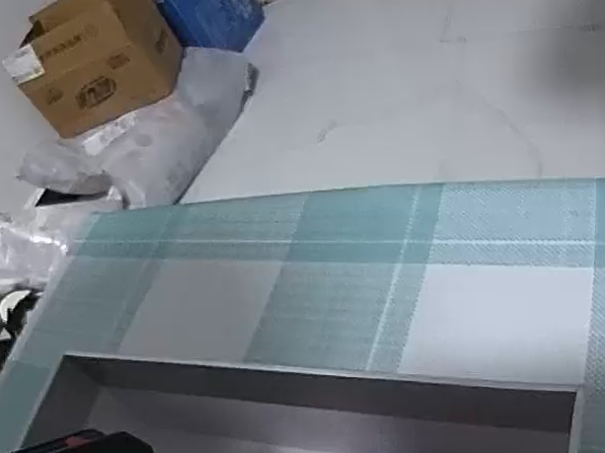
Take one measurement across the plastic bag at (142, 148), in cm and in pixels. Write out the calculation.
True size ≈ 40.6 cm
Endpoints: (76, 192), (253, 77)
Size in the image = √((253 - 76)² + (192 - 77)²) = 211 px
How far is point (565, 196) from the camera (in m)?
0.241
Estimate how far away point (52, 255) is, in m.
1.043
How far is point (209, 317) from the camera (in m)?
0.294
